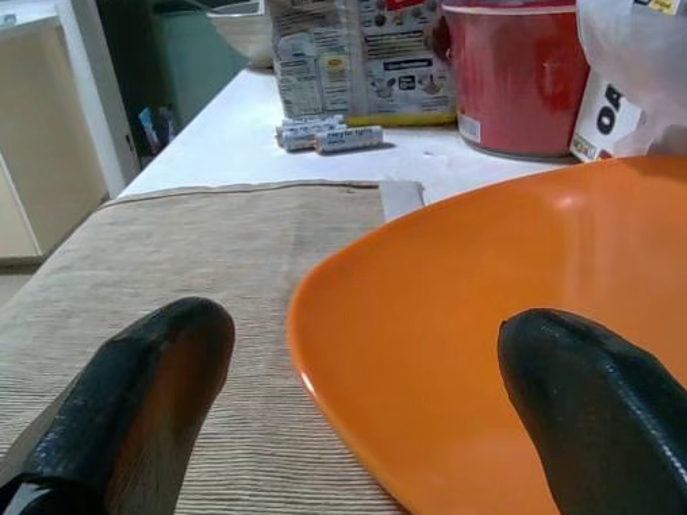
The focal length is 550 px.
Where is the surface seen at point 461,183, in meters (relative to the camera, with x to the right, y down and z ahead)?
(0.068, -0.042, 0.314)

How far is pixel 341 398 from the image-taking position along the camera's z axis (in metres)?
0.147

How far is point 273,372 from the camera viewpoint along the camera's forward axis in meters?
0.178

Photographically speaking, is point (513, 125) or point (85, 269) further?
point (513, 125)

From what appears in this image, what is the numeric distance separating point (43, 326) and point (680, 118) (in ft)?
0.867

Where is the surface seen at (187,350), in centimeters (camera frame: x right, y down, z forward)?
(-2.5, 1.5, 8.7)

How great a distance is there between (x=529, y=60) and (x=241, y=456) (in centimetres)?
26.1

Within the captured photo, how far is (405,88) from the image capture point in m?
0.396

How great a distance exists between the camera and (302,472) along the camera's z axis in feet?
0.466

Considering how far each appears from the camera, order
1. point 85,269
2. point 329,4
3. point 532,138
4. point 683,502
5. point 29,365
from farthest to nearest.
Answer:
1. point 329,4
2. point 532,138
3. point 85,269
4. point 29,365
5. point 683,502

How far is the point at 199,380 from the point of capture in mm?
93

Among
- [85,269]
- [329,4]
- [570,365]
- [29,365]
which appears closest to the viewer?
[570,365]

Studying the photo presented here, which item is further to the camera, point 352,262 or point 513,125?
point 513,125

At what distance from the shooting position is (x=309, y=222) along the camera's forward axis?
0.909 ft

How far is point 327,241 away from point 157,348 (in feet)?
0.598

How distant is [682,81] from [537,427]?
0.175m

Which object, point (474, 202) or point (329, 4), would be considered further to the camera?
point (329, 4)

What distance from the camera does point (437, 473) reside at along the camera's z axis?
0.426 ft

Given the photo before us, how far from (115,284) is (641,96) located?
22.9 cm

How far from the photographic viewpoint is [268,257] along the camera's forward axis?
24.8 centimetres

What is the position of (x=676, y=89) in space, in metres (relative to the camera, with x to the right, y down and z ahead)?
(0.125, -0.063, 0.208)

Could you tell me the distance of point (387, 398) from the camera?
155 millimetres

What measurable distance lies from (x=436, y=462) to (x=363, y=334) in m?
0.055
